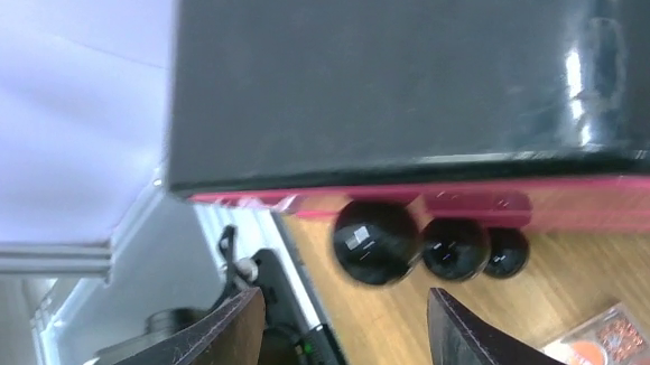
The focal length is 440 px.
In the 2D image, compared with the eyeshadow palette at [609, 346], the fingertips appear higher.
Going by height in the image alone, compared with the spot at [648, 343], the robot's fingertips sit higher.
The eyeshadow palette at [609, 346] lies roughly 163 millimetres from the fingertips.
